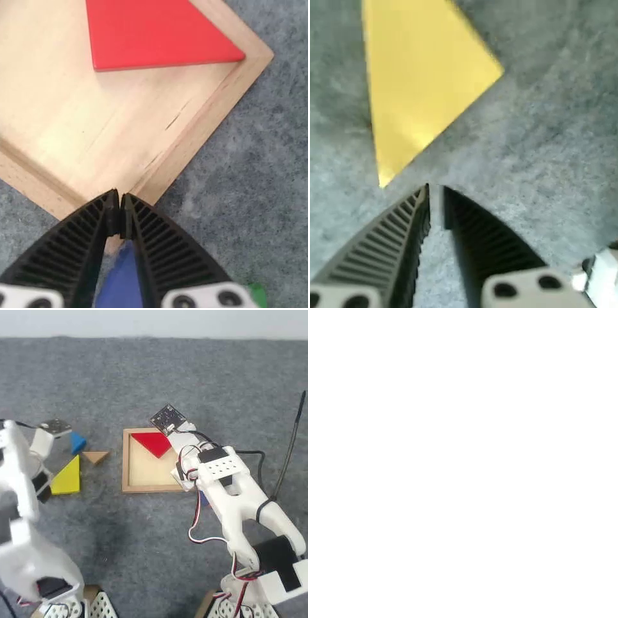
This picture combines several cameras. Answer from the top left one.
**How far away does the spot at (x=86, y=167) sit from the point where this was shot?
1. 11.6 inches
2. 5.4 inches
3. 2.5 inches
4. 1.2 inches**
2

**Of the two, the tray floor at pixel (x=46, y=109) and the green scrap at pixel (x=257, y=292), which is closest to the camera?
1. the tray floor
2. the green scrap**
1

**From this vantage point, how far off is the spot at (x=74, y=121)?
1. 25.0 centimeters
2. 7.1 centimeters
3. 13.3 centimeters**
3

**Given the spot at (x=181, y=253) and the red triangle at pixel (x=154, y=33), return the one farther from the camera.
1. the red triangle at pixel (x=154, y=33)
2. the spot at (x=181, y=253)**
1

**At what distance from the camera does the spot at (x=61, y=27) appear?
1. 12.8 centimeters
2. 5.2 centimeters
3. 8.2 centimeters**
1

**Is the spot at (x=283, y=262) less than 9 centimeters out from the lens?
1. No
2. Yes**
1

